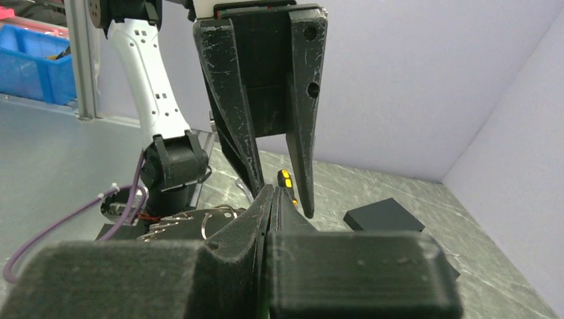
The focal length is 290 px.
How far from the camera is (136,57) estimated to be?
41.7 centimetres

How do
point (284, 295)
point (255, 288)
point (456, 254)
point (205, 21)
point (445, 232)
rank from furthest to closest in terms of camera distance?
1. point (445, 232)
2. point (456, 254)
3. point (205, 21)
4. point (255, 288)
5. point (284, 295)

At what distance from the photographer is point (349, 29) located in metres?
0.637

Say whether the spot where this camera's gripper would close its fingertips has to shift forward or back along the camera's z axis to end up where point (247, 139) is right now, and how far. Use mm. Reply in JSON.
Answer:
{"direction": "forward", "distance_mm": 26}

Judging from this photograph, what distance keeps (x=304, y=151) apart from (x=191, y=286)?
150 millimetres

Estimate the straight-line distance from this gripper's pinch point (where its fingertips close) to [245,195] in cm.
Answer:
46.0

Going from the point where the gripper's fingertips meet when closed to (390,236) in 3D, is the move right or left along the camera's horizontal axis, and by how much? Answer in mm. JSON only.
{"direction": "right", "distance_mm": 18}

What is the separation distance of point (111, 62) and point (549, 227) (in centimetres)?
100.4

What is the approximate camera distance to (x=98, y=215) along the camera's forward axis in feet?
1.491

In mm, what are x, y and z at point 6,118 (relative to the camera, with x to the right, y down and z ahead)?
(-579, -82, 589)

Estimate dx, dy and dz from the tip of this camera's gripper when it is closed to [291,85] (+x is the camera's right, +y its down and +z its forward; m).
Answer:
(0.008, -0.063, 0.027)

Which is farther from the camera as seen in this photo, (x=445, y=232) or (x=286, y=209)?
(x=445, y=232)

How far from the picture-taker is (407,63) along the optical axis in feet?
2.275

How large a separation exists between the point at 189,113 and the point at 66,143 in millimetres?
265

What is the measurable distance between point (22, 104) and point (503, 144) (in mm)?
1157

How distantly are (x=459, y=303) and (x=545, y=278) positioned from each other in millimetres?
789

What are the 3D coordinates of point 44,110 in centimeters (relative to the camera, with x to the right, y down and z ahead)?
(-55.1, -10.8, 64.8)

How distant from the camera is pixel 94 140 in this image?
23.94 inches

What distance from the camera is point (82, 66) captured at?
615 millimetres

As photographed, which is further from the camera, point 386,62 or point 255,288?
point 386,62

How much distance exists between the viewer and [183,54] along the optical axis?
651mm

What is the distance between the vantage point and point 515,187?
678 mm

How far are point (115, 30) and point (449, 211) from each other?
2.739ft

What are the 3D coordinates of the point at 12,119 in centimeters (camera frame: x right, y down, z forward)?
(-56.9, -7.9, 59.3)

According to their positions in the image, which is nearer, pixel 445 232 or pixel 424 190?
pixel 445 232

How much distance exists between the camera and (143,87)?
0.415m

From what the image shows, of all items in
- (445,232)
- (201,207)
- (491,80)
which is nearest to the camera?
(201,207)
